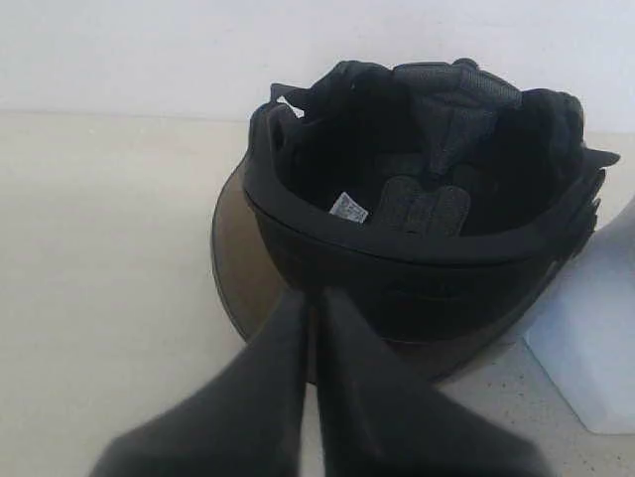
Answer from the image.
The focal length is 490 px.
**Question:** Is the visor seen at (239, 269) out past 210 millimetres from the camera?
**Answer:** yes

**Question:** Camera distance of the helmet seen at (427, 220)? Roughly is fine. Write numbers in words.
**Answer:** four hundred twenty-two millimetres

**Question:** What's the z-distance of the surface at (186, 342) from the camera? Roughly is fine. Write numbers in words.
**Answer:** three hundred forty-seven millimetres

**Question:** At what distance from the camera does the surface at (453, 194) appear? Roughly is fine. Write numbers in words.
**Answer:** four hundred thirty-two millimetres

**Question:** how far apart the surface at (465, 389) and the helmet seen at (427, 220)
Roughly is fine. Write numbers in words.
**Answer:** one hundred forty-four millimetres

